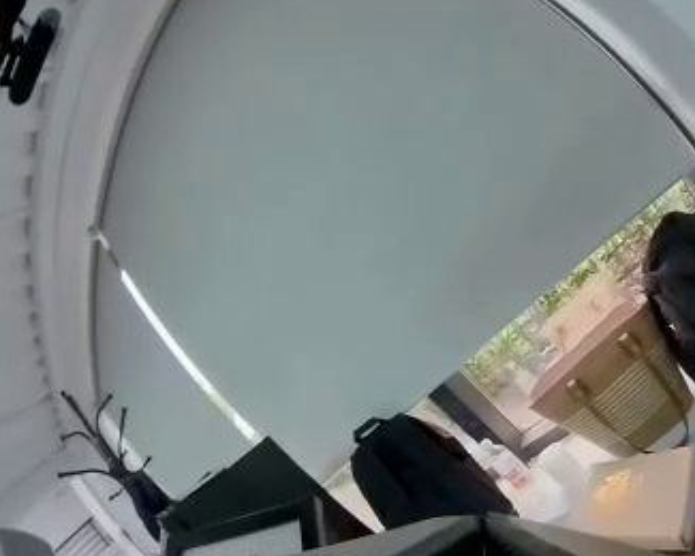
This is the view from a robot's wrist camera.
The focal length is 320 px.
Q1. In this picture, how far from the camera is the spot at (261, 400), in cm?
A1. 141.9 cm

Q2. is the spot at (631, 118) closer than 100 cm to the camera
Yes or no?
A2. Yes

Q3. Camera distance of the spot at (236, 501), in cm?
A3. 80.7 cm

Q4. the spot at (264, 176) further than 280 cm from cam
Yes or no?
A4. No

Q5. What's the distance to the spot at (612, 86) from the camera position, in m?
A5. 0.577 m

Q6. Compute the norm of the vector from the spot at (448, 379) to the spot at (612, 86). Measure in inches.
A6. 37.4 in

